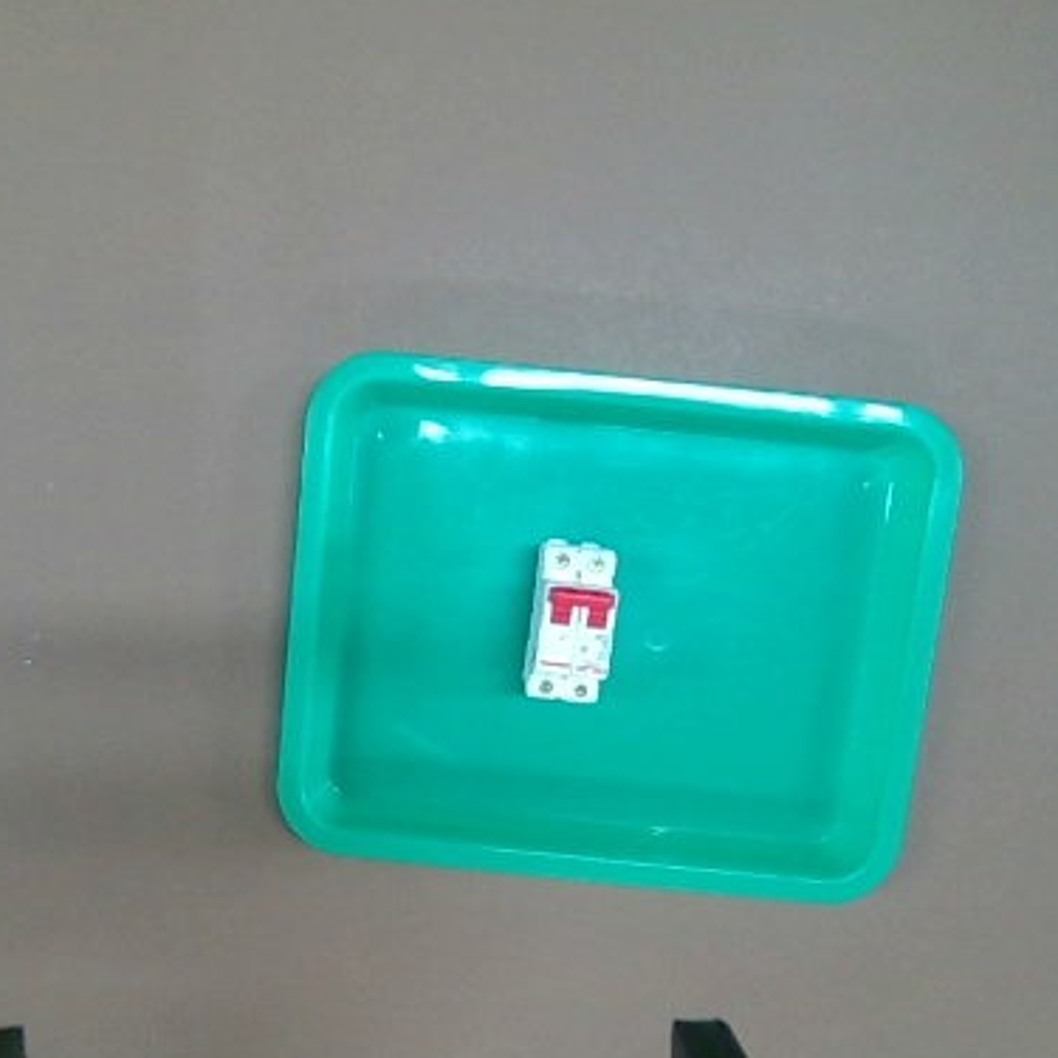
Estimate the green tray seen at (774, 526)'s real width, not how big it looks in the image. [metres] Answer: 0.330 meters
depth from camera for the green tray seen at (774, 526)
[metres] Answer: 0.578 meters
